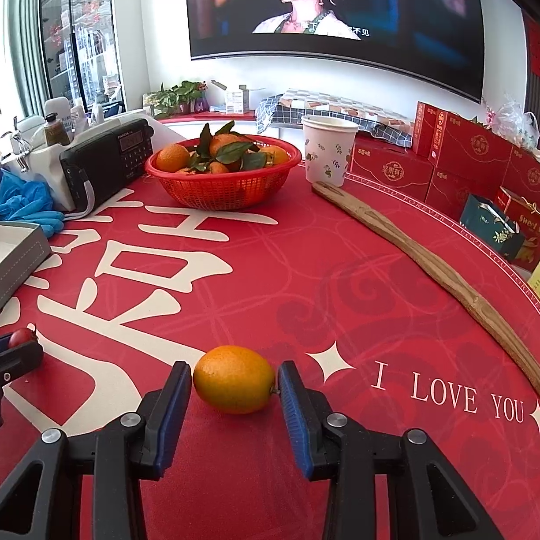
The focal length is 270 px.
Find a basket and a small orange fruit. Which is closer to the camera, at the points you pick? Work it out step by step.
Basket: pixel (220, 192), depth ≈ 23.1 cm
Small orange fruit: pixel (232, 378), depth ≈ 10.5 cm
Compare the depths: 10.5 < 23.1
Answer: small orange fruit
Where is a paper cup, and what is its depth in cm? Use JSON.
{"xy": [330, 137], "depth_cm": 25.3}
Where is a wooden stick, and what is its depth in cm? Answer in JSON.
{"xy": [377, 222], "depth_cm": 23.1}
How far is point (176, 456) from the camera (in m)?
0.11
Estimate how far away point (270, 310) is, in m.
0.17
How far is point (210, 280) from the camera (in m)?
0.20
